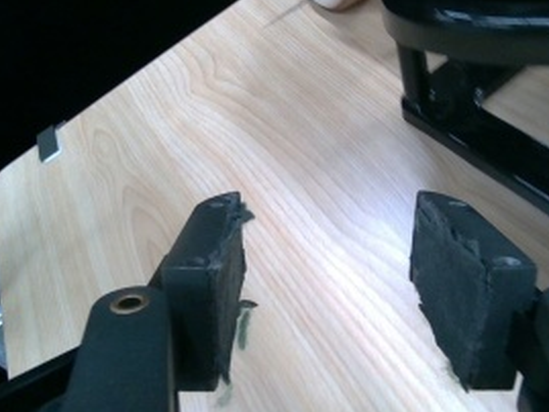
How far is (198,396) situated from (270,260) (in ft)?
0.28

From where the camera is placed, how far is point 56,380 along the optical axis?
2.56 inches

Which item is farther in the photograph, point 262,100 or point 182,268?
point 262,100

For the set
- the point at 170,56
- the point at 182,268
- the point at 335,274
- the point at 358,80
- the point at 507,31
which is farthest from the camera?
the point at 170,56

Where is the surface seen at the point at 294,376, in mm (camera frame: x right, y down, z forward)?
(11, 88, 230)

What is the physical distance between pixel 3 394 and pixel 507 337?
7.6 centimetres

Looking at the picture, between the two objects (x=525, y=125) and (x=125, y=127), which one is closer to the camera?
(x=525, y=125)

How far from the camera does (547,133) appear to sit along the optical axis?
0.813 feet

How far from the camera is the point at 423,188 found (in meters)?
0.26

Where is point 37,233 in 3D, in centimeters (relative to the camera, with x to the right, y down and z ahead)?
(-19.7, 2.3, 37.8)

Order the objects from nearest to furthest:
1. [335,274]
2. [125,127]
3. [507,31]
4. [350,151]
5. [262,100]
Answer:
1. [507,31]
2. [335,274]
3. [350,151]
4. [262,100]
5. [125,127]

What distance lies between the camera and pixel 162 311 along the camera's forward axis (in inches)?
2.66

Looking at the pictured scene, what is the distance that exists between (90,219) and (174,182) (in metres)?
0.08

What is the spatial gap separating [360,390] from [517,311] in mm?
161

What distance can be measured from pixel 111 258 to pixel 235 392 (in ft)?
0.48

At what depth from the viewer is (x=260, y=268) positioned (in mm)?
274

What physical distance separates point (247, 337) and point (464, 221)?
191mm

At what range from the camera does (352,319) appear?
0.768 feet

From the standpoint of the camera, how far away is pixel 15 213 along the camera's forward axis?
15.97 inches

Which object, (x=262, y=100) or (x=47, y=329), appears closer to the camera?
(x=47, y=329)

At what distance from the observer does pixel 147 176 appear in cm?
36.3

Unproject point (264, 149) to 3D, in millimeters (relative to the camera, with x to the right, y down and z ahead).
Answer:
(-7, -42, 329)

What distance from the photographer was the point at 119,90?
1.485 feet
